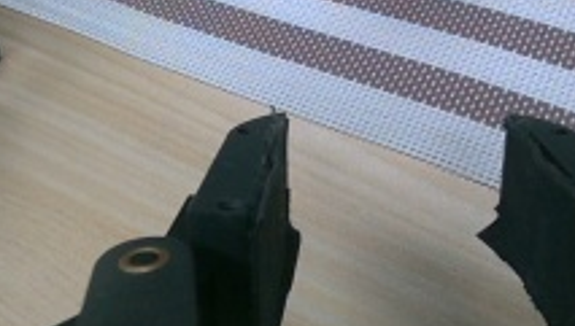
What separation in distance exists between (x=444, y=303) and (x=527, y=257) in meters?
0.040

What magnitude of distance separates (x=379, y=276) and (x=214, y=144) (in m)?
0.055

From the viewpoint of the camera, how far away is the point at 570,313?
0.074 meters

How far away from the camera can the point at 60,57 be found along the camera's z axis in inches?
7.15

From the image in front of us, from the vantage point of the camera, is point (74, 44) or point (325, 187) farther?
point (74, 44)

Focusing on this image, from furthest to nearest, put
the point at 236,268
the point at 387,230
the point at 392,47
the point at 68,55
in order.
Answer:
the point at 68,55 → the point at 392,47 → the point at 387,230 → the point at 236,268

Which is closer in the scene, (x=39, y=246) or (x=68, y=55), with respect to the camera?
(x=39, y=246)

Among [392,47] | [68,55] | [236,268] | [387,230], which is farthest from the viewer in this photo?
[68,55]

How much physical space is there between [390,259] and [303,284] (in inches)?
0.79

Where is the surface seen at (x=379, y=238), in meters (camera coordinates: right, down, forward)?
(0.021, 0.017, 0.134)

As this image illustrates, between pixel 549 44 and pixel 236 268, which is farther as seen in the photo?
pixel 549 44

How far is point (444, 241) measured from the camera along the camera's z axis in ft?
0.426

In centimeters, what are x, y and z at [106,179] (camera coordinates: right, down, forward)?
(-4.7, 0.4, 15.9)

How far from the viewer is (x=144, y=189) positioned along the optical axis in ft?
0.508

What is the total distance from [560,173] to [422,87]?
7.4cm

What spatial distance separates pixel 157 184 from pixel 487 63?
0.295 feet

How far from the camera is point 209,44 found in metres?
0.170

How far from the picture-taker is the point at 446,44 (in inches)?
5.94

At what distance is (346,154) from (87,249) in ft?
0.223

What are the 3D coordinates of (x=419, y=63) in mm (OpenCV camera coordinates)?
(35, -26, 150)

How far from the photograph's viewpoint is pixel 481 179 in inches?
5.25

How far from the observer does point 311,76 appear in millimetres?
157

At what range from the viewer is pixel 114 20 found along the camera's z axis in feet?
0.601
